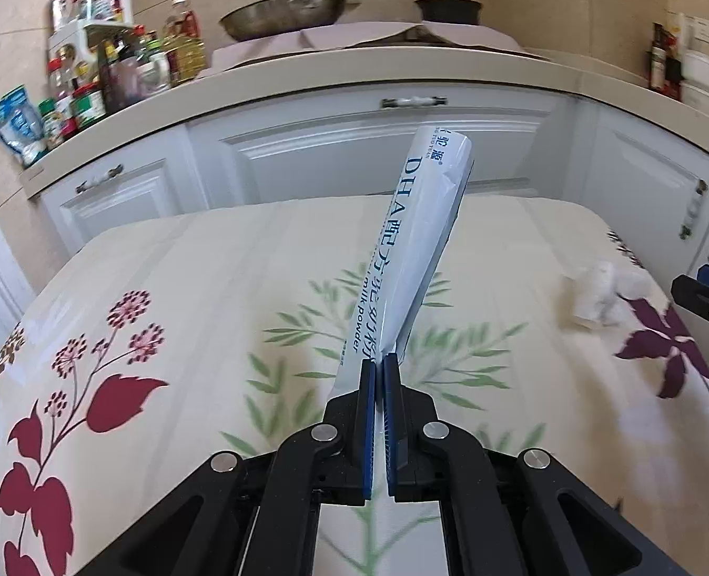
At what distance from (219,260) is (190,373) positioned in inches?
5.39

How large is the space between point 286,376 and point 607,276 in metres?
0.23

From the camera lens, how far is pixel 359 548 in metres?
0.11

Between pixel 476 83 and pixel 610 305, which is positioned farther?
pixel 476 83

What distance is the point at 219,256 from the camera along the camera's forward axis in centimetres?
30.5

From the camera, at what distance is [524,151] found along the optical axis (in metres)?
0.59

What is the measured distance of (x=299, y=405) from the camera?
17.4 centimetres

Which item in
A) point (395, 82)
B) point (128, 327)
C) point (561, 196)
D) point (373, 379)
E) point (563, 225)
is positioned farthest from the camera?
point (561, 196)

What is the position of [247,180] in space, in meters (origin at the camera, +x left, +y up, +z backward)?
(0.196, 0.193, -0.542)

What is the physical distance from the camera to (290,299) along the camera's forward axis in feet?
0.81

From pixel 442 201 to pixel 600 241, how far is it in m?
0.27

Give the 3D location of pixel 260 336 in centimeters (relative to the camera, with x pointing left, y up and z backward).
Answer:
(6.7, -3.4, -21.9)

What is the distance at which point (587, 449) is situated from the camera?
12.5cm

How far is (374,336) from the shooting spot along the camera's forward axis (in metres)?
0.12

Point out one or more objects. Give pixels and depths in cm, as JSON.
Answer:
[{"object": "flowered desk", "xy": [189, 272], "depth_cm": 29.2}, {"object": "long white milk powder sachet", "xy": [415, 245], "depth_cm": 11.8}]

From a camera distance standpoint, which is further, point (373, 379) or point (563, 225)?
point (563, 225)

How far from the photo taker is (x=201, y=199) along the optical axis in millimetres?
534

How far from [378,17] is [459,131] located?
0.64m
